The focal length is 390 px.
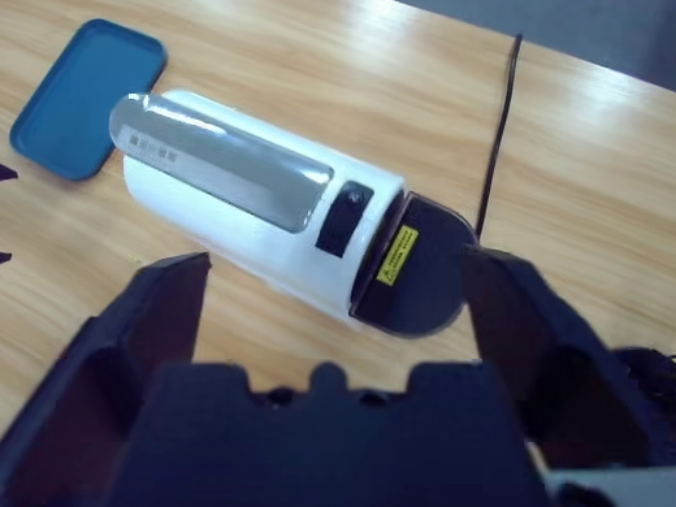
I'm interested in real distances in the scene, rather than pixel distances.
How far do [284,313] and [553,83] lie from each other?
0.432 metres

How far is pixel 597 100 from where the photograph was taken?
477mm

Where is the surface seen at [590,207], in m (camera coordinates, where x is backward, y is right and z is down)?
(-0.446, 0.285, -0.052)

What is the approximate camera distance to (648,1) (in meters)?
1.355

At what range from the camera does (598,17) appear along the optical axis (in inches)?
53.50

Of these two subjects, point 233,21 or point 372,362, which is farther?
point 233,21

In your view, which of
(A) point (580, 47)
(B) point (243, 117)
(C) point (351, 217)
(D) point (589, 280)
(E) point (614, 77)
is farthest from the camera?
(A) point (580, 47)

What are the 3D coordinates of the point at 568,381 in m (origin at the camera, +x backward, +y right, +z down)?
(-0.078, 0.047, 0.026)

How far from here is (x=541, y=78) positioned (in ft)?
1.617

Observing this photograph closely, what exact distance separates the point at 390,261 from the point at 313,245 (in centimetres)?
6.9

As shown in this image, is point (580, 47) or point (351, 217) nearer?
point (351, 217)

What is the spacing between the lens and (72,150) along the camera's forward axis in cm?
55.4

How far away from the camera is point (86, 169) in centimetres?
54.0

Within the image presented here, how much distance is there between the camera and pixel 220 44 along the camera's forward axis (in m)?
0.570

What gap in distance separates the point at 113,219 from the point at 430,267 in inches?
17.49

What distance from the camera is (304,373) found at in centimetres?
43.7

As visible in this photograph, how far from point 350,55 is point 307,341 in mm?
386

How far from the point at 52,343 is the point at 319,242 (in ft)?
1.469

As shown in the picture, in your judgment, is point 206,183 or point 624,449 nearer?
point 624,449

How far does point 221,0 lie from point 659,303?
27.37 inches

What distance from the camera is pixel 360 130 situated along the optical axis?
0.507m

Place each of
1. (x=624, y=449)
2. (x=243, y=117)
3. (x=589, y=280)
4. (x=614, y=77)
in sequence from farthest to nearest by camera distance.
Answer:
(x=614, y=77), (x=589, y=280), (x=243, y=117), (x=624, y=449)

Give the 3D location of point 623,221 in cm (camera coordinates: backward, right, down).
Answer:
(-43.8, 31.7, -3.5)
